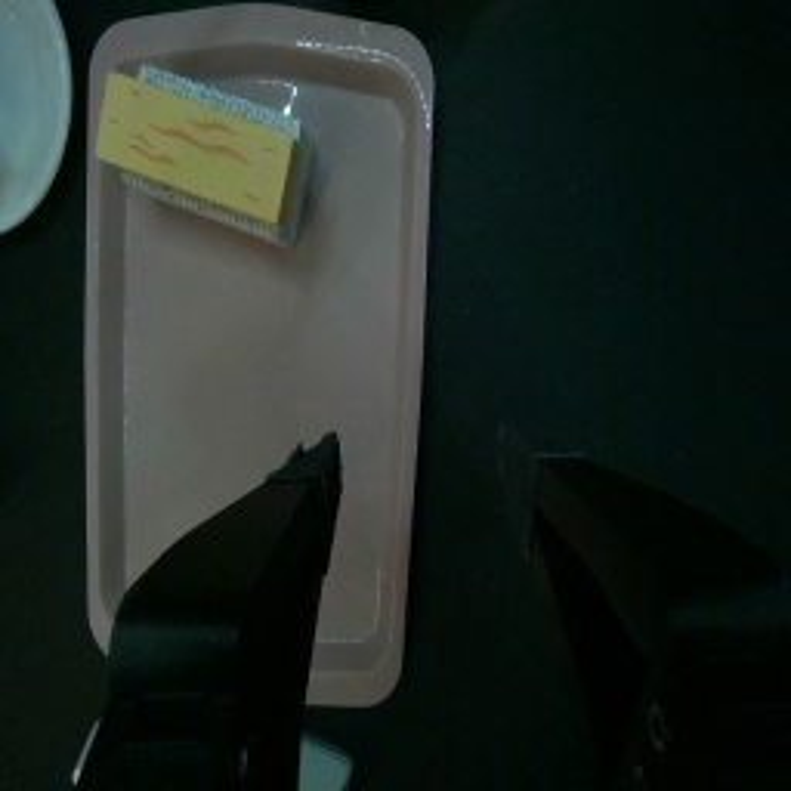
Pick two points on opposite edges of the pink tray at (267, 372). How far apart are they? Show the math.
Actual span ~ 16.4 cm
Opposite edges: (84, 347), (421, 360)
Span in the image = sqrt((421 - 84)**2 + (360 - 347)**2) = 337 px
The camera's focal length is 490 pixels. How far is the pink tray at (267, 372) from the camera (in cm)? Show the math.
Distance = focal length * actual span / span in the image = 490 * 16.4 / 337 = 23.8 cm
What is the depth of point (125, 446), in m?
0.242
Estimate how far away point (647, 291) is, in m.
0.229
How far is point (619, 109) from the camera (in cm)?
22.6
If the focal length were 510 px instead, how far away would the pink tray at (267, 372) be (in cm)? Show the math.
Distance = focal length * actual span / span in the image = 510 * 16.4 / 337 = 24.8 cm
